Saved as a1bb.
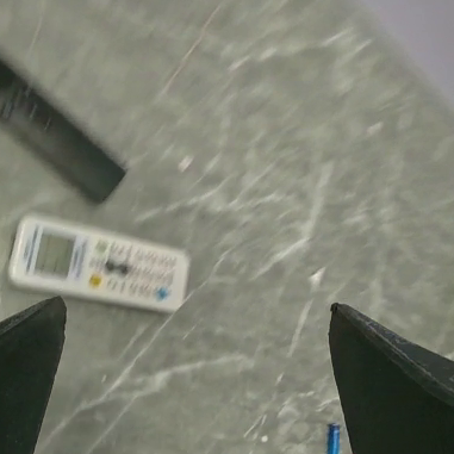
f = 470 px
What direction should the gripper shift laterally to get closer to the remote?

left

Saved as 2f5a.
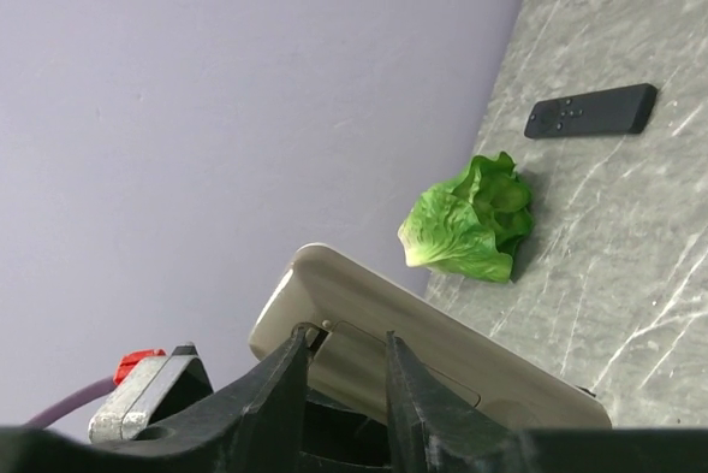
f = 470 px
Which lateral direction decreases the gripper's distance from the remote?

right

